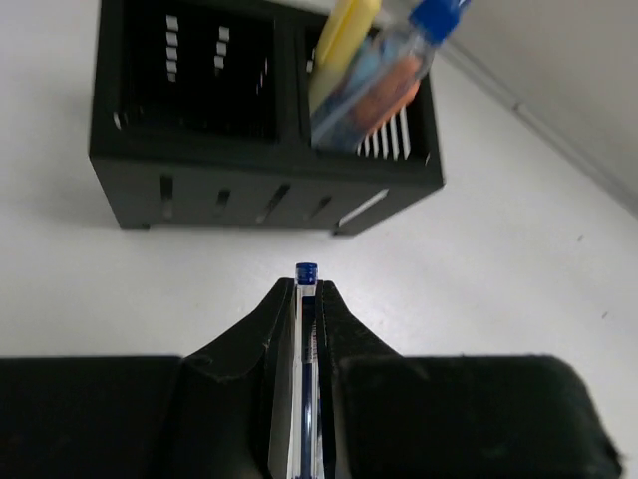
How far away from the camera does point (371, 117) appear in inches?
9.18

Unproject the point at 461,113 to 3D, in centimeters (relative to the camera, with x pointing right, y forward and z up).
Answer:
(15.6, 43.4, 14.7)

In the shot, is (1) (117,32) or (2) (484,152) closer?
(1) (117,32)

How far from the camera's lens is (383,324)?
1.119 feet

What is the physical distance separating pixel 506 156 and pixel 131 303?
1.357 ft

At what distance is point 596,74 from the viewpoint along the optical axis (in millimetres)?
430

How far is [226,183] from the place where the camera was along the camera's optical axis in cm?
20.5

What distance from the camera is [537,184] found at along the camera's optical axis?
455 mm

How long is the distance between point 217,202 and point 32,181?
145 mm

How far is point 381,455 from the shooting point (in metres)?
0.03

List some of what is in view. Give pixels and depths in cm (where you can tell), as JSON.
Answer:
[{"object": "black organiser box", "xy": [259, 190], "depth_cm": 21.8}, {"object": "slim blue pen", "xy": [306, 299], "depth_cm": 13.3}, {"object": "yellowish stick", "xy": [343, 40], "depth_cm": 20.9}, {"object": "blue-capped clear tube", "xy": [399, 60]}]

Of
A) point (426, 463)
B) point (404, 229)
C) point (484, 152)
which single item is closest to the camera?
point (426, 463)

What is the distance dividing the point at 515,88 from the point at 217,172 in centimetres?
44.6

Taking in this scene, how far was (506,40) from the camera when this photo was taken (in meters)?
0.45

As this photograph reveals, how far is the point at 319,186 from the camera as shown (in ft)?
0.71

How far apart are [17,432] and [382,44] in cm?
22.4

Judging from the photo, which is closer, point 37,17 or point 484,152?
point 37,17

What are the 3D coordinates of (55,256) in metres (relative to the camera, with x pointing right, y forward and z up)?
(-0.182, 0.263, -0.008)
